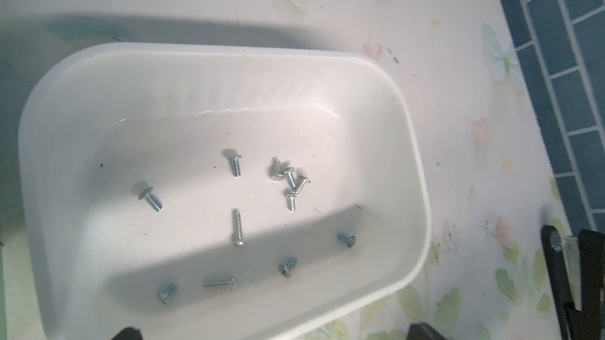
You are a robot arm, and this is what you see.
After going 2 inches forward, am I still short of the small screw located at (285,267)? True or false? true
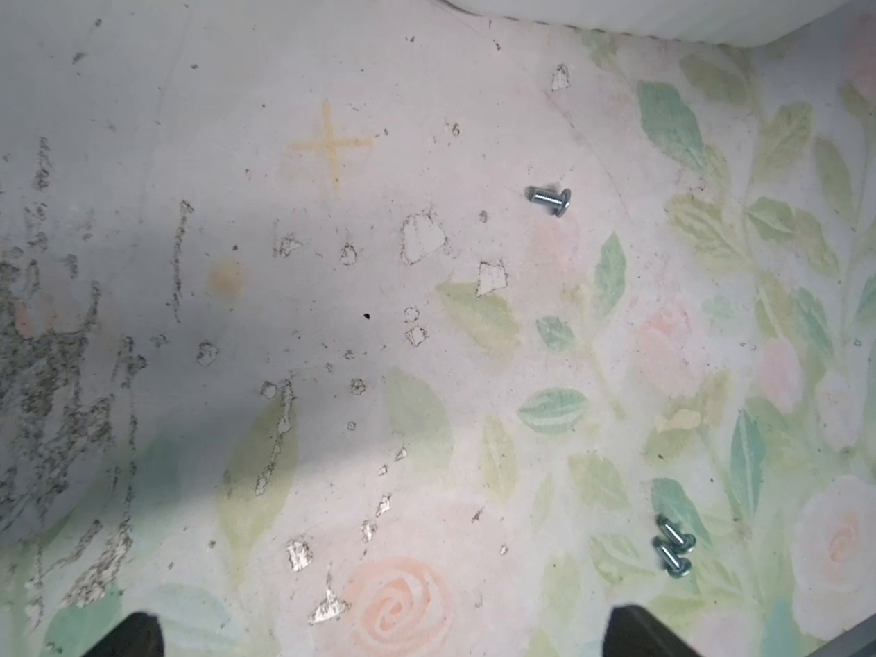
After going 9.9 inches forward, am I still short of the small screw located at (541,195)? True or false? false
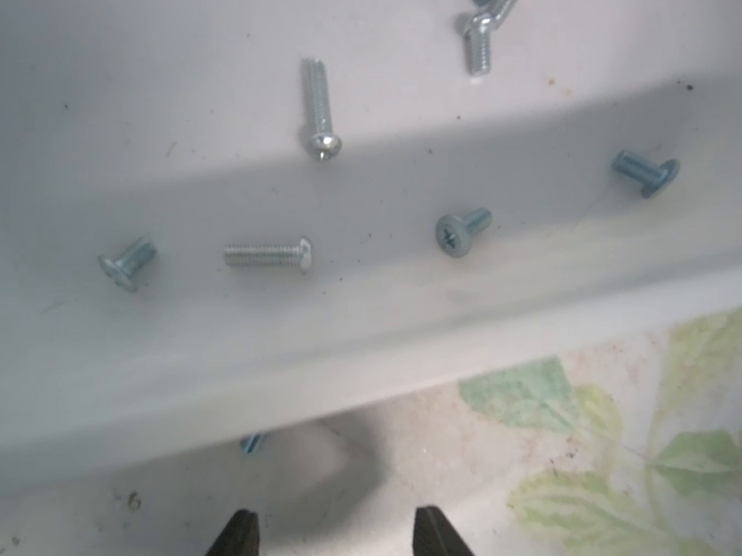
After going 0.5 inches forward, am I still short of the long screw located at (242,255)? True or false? true
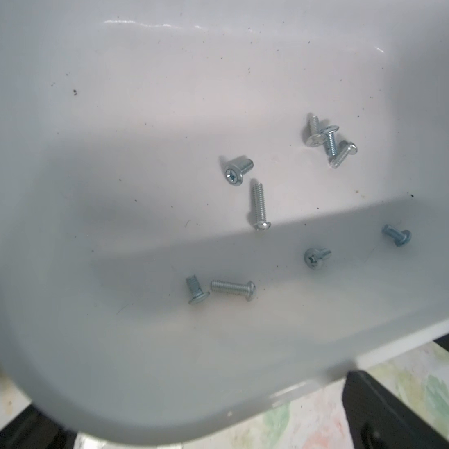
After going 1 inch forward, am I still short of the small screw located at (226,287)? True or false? true
